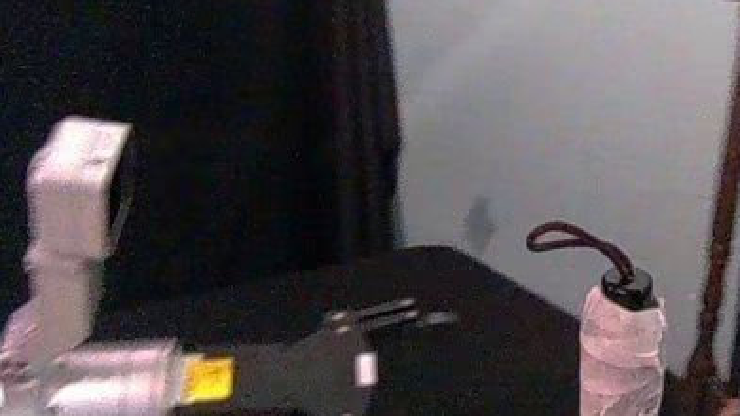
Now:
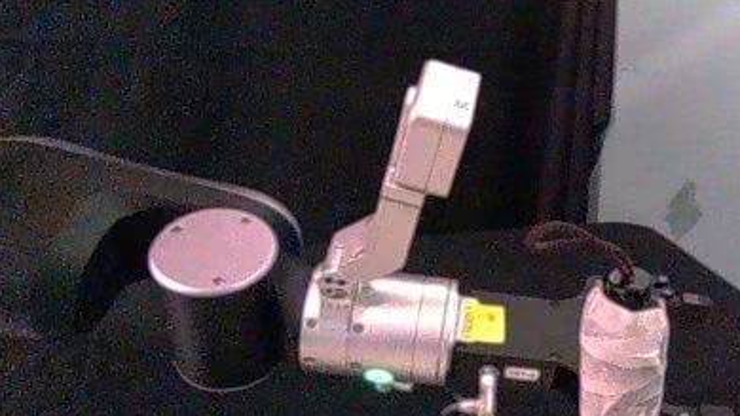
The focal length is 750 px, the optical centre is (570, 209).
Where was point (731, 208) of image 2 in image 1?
[519, 217]
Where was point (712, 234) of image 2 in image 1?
[507, 246]
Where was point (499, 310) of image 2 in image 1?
[228, 363]
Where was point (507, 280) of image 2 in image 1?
[299, 323]
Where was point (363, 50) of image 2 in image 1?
[116, 103]
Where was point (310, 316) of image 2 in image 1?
out of view
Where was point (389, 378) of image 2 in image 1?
out of view
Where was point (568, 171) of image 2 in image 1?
[366, 202]
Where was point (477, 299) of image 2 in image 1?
[203, 355]
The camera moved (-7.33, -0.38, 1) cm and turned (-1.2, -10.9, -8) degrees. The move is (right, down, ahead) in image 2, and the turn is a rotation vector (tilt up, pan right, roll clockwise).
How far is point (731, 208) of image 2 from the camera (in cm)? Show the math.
In image 1: (519, 217)
Lens distortion: small
With the camera's turn undone = (519, 217) rotated by (1.2, 10.9, 8) degrees = (662, 204)
Shift in x = 662 - 731 = -69 px
Pixels from centre = 662 - 570 = 92 px
Depth = (focal length * move right - pixels from centre * move ahead) / shift = (750 * (-7.33) - 92 * 1) / (-69) = (-5497.5 - 92) / (-69) = -5589.5 / (-69) = 81.0 cm
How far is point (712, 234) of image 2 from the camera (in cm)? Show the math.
In image 1: (507, 246)
Lens distortion: small
With the camera's turn undone = (507, 246) rotated by (1.2, 10.9, 8) degrees = (646, 231)
Shift in x = 646 - 712 = -66 px
Pixels from centre = 646 - 570 = 76 px
Depth = (focal length * move right - pixels from centre * move ahead) / shift = (750 * (-7.33) - 76 * 1) / (-66) = (-5497.5 - 76) / (-66) = -5573.5 / (-66) = 84.4 cm
